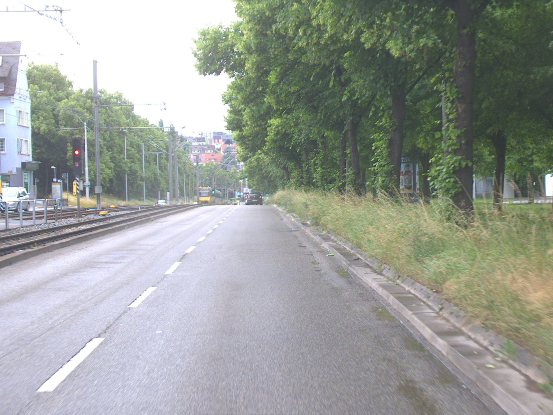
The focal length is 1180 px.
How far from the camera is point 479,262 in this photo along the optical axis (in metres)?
12.9

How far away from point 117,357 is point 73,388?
174 centimetres

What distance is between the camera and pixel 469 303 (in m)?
11.6

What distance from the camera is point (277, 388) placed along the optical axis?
861cm

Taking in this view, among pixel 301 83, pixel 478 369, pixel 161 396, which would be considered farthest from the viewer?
pixel 301 83

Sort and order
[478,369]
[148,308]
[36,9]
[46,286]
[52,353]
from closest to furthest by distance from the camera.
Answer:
[478,369], [52,353], [148,308], [46,286], [36,9]

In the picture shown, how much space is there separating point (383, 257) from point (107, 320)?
8007 millimetres

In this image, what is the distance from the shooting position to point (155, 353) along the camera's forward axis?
10.6 m

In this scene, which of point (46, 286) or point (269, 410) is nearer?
point (269, 410)

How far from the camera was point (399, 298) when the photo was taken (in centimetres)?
1450

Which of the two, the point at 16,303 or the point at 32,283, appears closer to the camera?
the point at 16,303

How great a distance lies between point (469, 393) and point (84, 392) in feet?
9.05

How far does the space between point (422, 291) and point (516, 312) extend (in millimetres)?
4756

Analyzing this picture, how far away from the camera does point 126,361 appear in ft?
32.7

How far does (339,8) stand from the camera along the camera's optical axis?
2199cm

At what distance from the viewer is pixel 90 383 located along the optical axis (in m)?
8.97

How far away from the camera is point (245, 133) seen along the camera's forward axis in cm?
7937

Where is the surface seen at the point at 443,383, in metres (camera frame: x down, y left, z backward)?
(1.32, -1.26, -8.97)

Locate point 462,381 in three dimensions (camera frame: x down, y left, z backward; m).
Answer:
(1.31, -1.40, -8.98)

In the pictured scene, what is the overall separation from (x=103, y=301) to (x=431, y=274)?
4.28 metres

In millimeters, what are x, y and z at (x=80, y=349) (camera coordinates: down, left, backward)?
(1281, 1788, -10749)

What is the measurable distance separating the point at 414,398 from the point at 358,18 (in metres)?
10.9

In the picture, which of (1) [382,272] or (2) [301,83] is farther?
(2) [301,83]
